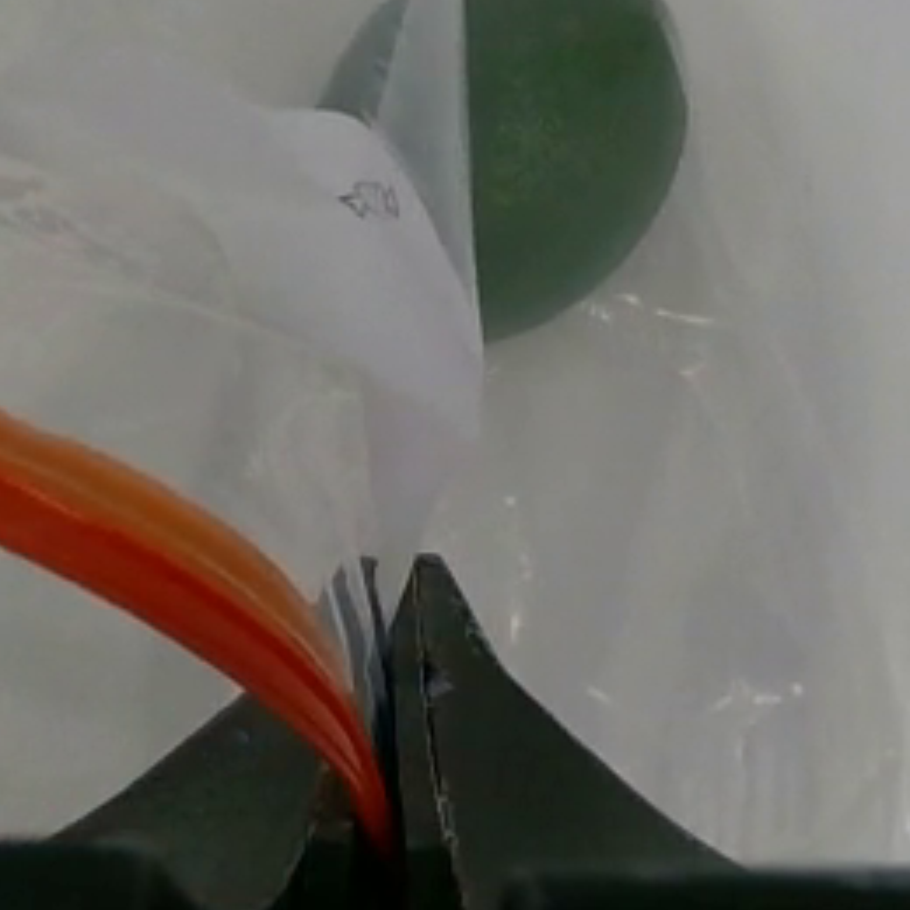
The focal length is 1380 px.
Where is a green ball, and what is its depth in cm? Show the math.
Pixel: (579, 113)
Edges: (469, 141), (685, 133)
Size in the image = √((685 − 469)² + (141 − 133)²) = 216 px
Real size ≈ 4.7 cm
Depth = focal length × real size ÷ size in the image = 1380 × 4.7 ÷ 216 = 30.0 cm
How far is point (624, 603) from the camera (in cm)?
28.3
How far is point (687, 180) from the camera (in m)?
0.302
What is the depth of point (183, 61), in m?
0.314
